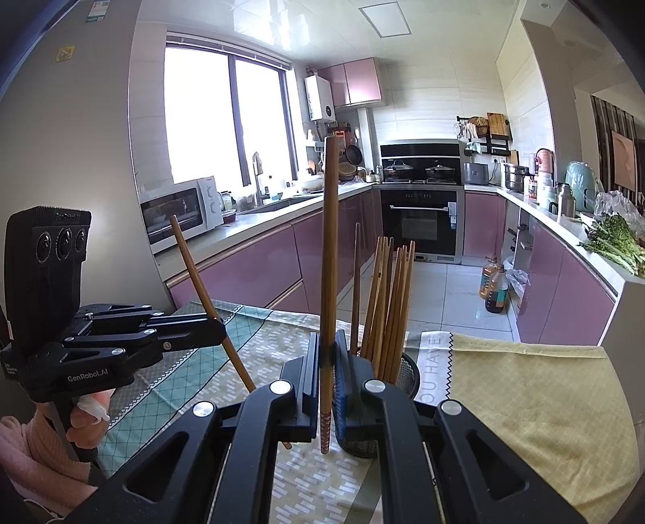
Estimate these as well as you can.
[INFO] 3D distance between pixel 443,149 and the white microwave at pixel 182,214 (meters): 2.45
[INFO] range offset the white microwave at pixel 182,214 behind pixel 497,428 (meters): 0.67
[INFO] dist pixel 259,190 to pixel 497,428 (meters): 1.76
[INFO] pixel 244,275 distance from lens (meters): 0.97
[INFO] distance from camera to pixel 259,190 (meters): 1.63
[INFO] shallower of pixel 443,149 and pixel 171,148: pixel 171,148
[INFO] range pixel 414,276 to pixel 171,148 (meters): 2.14
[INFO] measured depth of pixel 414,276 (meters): 2.11
